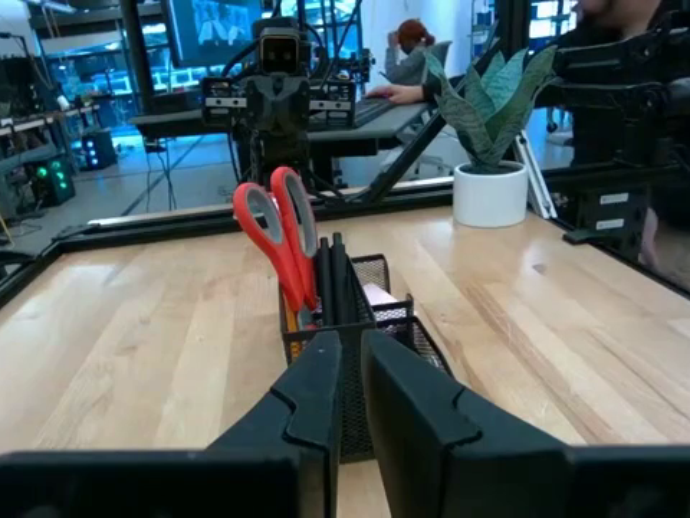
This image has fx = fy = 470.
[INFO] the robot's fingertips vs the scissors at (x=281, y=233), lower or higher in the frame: lower
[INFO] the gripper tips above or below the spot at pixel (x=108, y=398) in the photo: above
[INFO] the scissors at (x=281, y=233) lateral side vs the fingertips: left
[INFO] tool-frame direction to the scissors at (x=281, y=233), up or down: down
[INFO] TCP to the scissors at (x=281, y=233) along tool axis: 20.7 centimeters
